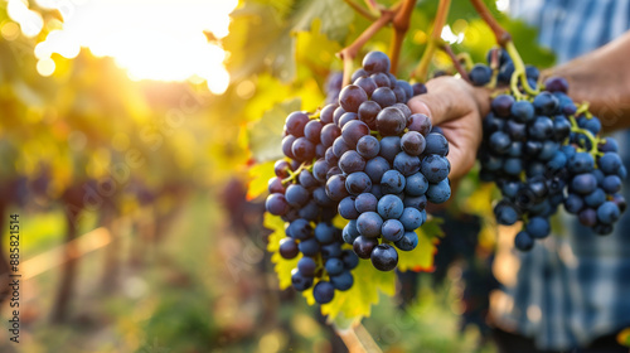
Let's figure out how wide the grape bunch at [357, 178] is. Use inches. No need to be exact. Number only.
5
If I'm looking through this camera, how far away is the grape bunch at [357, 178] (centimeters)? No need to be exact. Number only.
47
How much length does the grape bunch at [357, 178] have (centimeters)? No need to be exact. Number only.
20
